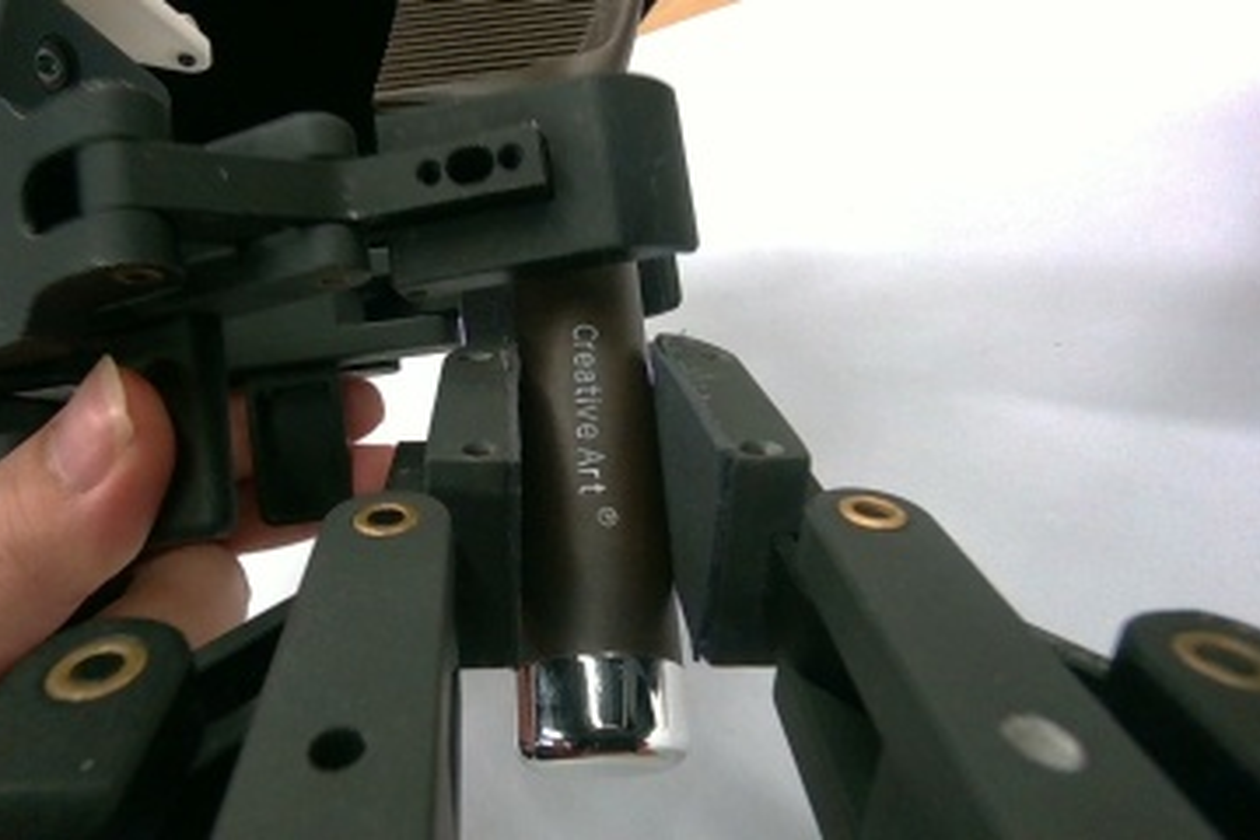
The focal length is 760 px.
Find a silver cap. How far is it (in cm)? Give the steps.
Position in the image: (600, 715)
Endpoints: (519, 712), (684, 712)
Apparent size = 684 - 519 = 165 px
True size: about 1.8 cm
Distance = focal length * true size / apparent size = 760 * 1.8 / 165 = 8.3 cm
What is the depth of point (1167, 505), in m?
0.136
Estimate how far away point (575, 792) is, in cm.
17.7
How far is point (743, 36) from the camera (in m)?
0.350
